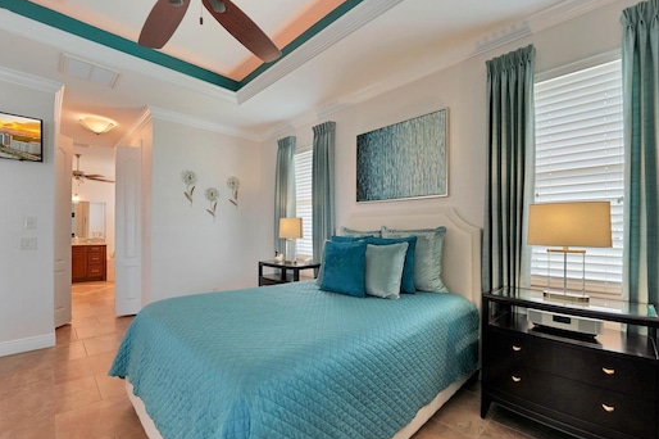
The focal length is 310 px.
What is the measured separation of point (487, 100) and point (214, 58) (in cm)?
267

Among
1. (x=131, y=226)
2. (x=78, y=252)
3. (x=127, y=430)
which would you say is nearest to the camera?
(x=127, y=430)

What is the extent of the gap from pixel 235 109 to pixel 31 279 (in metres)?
2.79

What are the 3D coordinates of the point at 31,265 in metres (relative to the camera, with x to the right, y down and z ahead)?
(-2.97, 0.46, 3.00)

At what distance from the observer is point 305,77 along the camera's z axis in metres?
3.07

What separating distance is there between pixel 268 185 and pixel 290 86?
1802mm

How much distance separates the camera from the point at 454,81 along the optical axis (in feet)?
8.76

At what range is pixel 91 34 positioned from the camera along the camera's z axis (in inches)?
104

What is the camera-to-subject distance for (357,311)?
5.88 ft

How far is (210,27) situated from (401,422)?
3302 mm

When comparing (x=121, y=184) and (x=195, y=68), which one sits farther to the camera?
(x=121, y=184)

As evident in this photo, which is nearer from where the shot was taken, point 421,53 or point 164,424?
point 164,424

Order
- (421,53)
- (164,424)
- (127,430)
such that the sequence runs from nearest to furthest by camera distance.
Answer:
(164,424) < (127,430) < (421,53)

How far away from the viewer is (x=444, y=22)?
2.28 metres

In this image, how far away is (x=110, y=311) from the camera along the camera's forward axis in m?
4.32

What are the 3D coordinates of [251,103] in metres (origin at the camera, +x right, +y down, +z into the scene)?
(-0.92, -1.35, 3.66)

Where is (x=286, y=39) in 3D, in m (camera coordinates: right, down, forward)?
(-0.42, -1.71, 3.01)

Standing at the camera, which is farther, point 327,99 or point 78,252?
point 78,252

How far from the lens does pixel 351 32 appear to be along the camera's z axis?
7.78 feet

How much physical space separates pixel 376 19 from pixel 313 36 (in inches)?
24.6

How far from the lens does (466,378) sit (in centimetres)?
220

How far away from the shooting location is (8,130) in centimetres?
286

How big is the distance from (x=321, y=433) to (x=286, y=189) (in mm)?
3425
